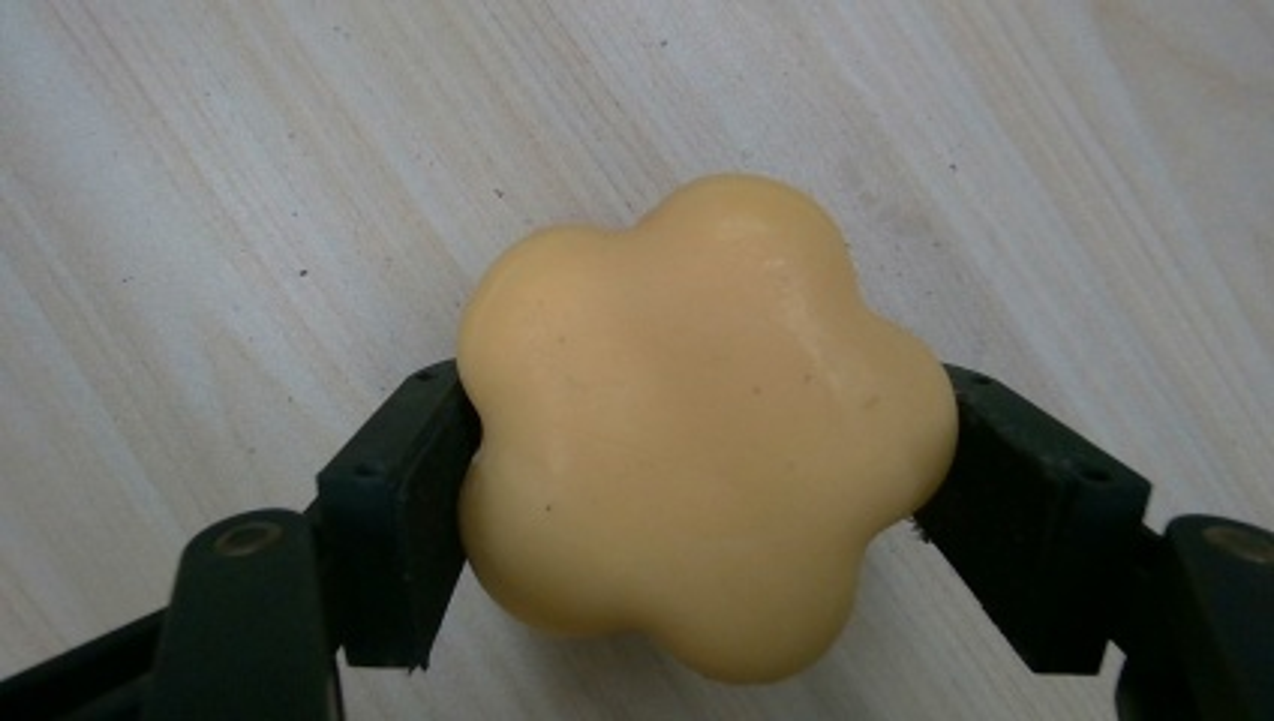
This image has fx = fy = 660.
(1) Does a 0.044 m opening suffice to grasp the orange flower-shaped soap @ (719, 413) across its width?
Solution: No.
(2) Compute the depth of the orange flower-shaped soap @ (719, 413) in camera coordinates. Give it in metres.
Solution: 0.072
